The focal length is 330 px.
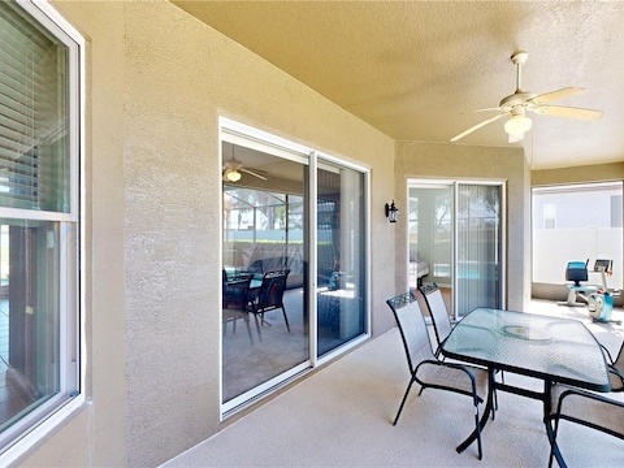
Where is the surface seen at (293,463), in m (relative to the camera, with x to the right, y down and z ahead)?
(-0.10, 1.42, 2.05)

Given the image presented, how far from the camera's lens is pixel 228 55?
7.92 ft

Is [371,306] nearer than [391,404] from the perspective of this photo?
No

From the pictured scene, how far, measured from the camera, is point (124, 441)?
1882mm

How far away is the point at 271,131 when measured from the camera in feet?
9.01

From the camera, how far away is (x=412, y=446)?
213 centimetres

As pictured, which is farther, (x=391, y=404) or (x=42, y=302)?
(x=391, y=404)

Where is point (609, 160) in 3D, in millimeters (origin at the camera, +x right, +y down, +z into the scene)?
(5412, -1338, 5468)

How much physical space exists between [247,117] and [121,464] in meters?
2.29

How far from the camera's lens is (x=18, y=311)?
1.43 m

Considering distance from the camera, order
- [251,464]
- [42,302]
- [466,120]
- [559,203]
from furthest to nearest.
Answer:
1. [559,203]
2. [466,120]
3. [251,464]
4. [42,302]

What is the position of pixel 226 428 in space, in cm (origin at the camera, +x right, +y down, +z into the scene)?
(-60, 140, 243)

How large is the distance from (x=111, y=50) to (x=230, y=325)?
194 cm

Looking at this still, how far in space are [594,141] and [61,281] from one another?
6.16m

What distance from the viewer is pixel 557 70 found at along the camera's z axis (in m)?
2.56

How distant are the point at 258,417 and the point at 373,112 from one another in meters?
3.21

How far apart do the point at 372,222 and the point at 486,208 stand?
2149 mm

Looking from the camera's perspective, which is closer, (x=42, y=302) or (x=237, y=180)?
(x=42, y=302)

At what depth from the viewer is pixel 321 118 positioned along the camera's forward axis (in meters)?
3.33

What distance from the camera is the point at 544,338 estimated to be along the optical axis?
2.36m

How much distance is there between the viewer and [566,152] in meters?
5.04

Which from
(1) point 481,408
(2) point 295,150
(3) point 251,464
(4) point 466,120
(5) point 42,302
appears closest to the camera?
(5) point 42,302

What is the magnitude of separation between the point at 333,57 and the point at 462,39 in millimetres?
955
